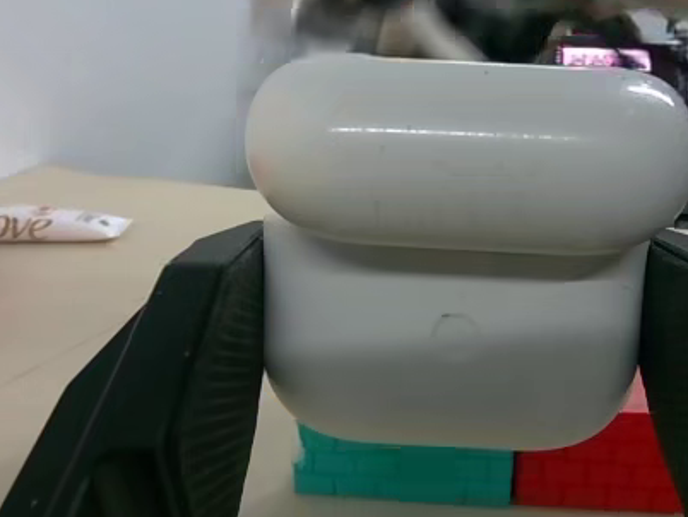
> Which is farther away in this picture, the spot at (x=449, y=218) or the spot at (x=326, y=461)?
spot at (x=326, y=461)
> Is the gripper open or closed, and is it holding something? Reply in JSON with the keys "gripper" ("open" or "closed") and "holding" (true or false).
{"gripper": "closed", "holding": true}
> Depth reading at the white case at (x=452, y=261) (centimetres)? Just the number.
8.4
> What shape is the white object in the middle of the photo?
A rounded rectangle with a pill-shaped top
> Which is the more faraway one, the spot at (x=278, y=505) or the spot at (x=332, y=269)?
spot at (x=278, y=505)
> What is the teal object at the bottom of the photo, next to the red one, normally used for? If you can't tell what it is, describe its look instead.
I can't tell its use for sure, but it looks like a teal block with a faint grid of lines on its surface.
> In this photo, does the spot at (x=502, y=79) lie less than 15 cm from the point the shot was taken from? Return a boolean.
True
